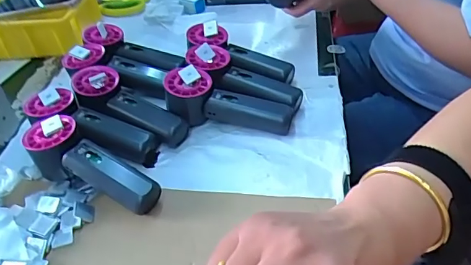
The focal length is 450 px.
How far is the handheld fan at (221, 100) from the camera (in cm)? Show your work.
Edge pixels: (163, 85), (289, 127)
Real size: about 16.0 cm
Apparent size = sqrt((289 - 163)^2 + (127 - 85)^2) = 133 px
Distance = focal length * real size / apparent size = 450 * 16.0 / 133 = 54.1 cm
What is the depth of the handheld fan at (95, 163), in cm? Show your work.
Edge pixels: (31, 126), (145, 214)
Real size: about 15.0 cm
Apparent size = sqrt((145 - 31)^2 + (214 - 126)^2) = 144 px
Distance = focal length * real size / apparent size = 450 * 15.0 / 144 = 46.9 cm
